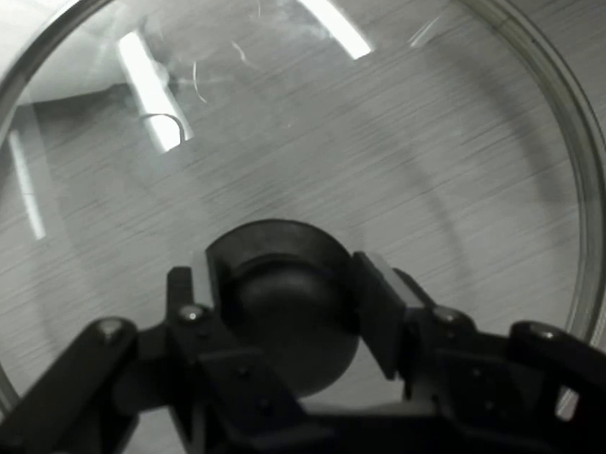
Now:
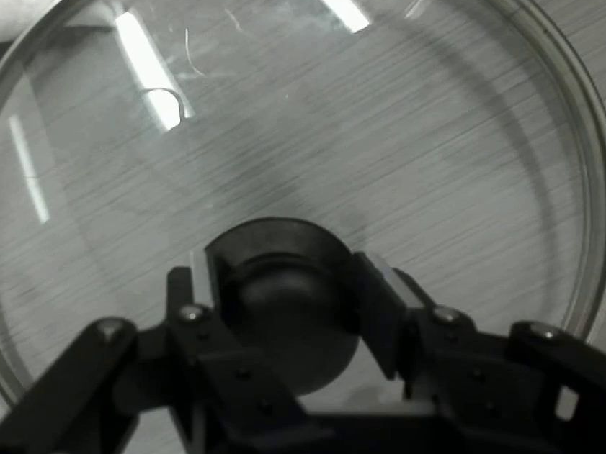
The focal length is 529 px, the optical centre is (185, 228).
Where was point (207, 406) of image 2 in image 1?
on the gripper
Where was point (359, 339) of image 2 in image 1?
on the gripper
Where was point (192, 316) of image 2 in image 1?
on the gripper
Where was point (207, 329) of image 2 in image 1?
on the gripper
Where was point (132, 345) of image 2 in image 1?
on the gripper
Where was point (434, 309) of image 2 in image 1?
on the gripper
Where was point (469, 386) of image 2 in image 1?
on the gripper
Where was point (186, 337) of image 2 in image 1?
on the gripper
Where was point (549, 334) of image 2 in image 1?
on the gripper
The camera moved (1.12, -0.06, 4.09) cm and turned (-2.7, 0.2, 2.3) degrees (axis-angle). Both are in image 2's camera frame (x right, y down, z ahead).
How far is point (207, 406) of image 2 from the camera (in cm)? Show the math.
Same point in image 1: it moves with the camera, so can't triangulate
Estimated depth ≈ 10.0 cm
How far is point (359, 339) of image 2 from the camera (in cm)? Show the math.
Same point in image 1: it moves with the camera, so can't triangulate
Estimated depth ≈ 15.8 cm
